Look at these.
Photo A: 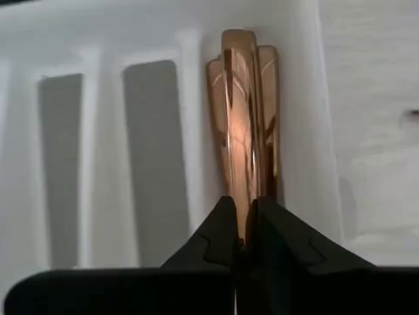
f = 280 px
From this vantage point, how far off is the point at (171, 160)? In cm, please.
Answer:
~16.8 cm.
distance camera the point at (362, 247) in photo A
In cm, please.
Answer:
~15.8 cm.
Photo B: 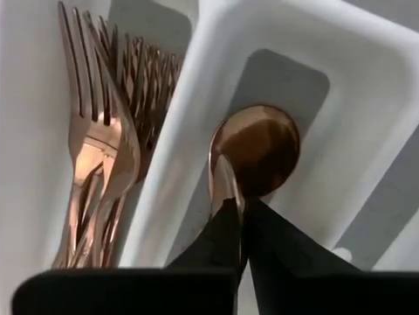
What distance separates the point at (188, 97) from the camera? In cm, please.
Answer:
~11.5 cm.
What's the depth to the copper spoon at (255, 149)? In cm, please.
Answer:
~11.8 cm.
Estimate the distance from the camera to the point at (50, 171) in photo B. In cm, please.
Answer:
~13.0 cm.
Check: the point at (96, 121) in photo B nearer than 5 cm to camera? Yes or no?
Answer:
No.
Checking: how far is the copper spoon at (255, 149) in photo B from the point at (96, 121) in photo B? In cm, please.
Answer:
~6.8 cm.
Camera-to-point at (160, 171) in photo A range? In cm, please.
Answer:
~16.8 cm.
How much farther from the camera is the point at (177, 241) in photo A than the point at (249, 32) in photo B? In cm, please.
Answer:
6.1 cm.
